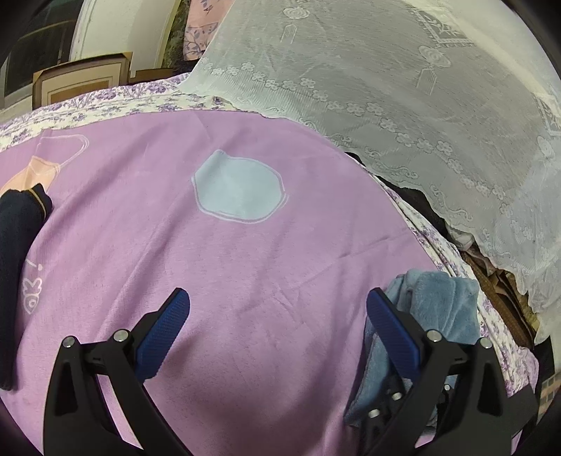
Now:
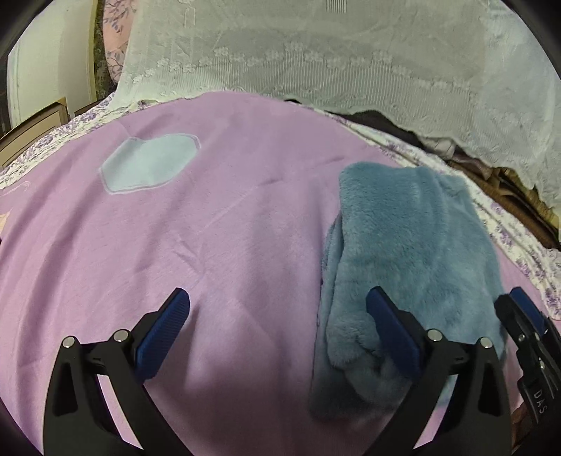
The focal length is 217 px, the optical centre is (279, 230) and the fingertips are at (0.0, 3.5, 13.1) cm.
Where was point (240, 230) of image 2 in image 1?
[326, 295]
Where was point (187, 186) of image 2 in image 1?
[279, 235]
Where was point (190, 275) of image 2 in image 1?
[290, 322]
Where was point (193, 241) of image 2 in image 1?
[289, 292]
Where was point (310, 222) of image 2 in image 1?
[363, 296]
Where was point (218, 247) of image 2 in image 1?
[312, 305]
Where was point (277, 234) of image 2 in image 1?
[345, 303]
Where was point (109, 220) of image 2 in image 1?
[205, 244]
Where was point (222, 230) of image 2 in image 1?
[313, 291]
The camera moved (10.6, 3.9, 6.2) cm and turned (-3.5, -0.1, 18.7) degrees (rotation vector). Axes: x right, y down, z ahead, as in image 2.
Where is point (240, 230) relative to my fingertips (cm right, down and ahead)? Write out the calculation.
Same point in image 1: (326, 295)
Lens distortion: small
Corrected for the turn = (326, 295) rotated by (3.5, 0.1, -18.7) degrees = (342, 263)
Shift in x = 342 − 240 = 102 px
Pixels from centre = 342 − 279 = 63 px
Depth = (focal length × move right − pixels from centre × move ahead) ÷ shift = (217 × 10.6 − 63 × 6.2) ÷ 102 = (2300.2 − 390.6) ÷ 102 = 1909.6 ÷ 102 = 18.7 cm
Right of the camera = (x − centre x) × depth ÷ focal length = (240 − 279) × 18.7 ÷ 217 = -3.4 cm
Down from the camera = (y − centre y) × depth ÷ focal length = (230 − 230) × 18.7 ÷ 217 = 0.0 cm
From the fingertips = (right, down, depth) − fingertips = (-3.4, 0.0, 18.7) − (0.0, 3.5, 13.1) = (-3.4, -3.5, 5.6) cm
Between the fingers? no
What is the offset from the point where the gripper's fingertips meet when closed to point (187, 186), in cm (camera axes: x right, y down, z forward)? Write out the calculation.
Same point in image 1: (279, 235)
Lens distortion: too large to triangulate
Depth ≈ 23.1 cm
Right of the camera ≈ -10.6 cm
Down from the camera ≈ -5.2 cm
From the fingertips = (right, down, depth) − fingertips = (-10.6, -5.2, 23.1) − (0.0, 3.5, 13.1) = (-10.6, -8.7, 10.0) cm
Between the fingers? no
